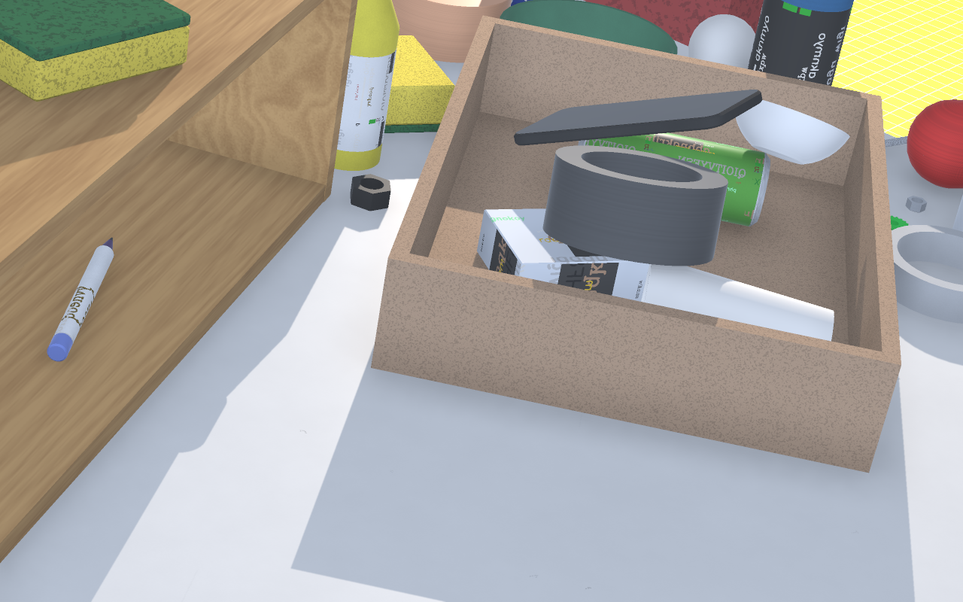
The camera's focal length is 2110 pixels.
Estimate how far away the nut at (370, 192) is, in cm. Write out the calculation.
Physical size ≈ 2.7 cm
Opposite edges: (350, 189), (390, 195)
Size in the image = √((390 − 350)² + (195 − 189)²) = 40 px
Depth = focal length × physical size / size in the image = 2110 × 2.7 / 40 = 142.4 cm
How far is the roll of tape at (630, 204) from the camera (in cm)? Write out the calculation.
Physical size ≈ 10.6 cm
Opposite edges: (549, 190), (720, 221)
Size in the image = √((720 − 549)² + (221 − 190)²) = 174 px
Depth = focal length × physical size / size in the image = 2110 × 10.6 / 174 = 128.5 cm
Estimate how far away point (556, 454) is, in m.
1.200
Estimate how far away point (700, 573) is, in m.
1.123
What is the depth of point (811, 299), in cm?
140.9
